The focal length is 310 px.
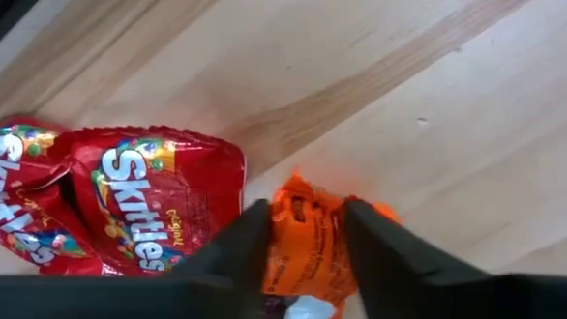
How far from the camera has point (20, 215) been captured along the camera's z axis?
0.10m

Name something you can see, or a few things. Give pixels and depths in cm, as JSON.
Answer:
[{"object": "orange packet", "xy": [308, 241], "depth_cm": 9.8}]

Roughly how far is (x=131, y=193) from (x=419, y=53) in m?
0.10

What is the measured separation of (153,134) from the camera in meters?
0.10

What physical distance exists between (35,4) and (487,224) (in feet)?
0.58

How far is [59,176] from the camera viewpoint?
0.333 ft

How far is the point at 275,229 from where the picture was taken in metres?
0.10

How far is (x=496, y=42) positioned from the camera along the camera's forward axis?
9.8 centimetres

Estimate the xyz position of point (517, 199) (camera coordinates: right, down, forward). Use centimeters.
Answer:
(8.5, 1.5, 11.4)

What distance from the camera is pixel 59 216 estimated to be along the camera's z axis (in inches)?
4.12

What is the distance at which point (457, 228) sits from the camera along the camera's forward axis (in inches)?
4.67

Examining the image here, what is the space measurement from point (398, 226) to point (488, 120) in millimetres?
55

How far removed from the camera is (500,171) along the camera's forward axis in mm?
111

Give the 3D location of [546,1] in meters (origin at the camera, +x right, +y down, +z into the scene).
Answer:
(0.079, -0.047, 0.094)
